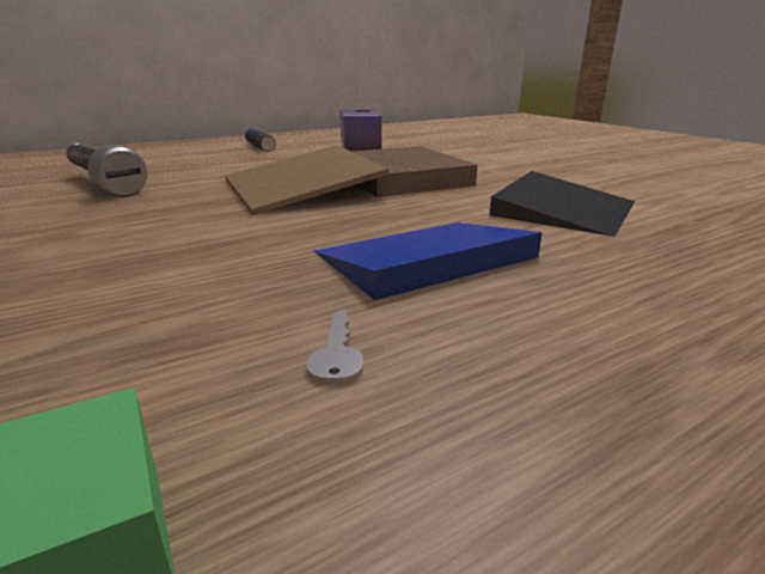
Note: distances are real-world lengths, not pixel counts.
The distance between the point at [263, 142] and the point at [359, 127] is 13.6 centimeters.
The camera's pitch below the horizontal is 26 degrees.
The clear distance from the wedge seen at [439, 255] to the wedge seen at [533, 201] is 2.9 centimeters.
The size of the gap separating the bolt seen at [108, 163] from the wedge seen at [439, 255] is 19.5 centimeters.
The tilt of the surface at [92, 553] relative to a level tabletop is 90 degrees.
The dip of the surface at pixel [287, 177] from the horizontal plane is 10 degrees.
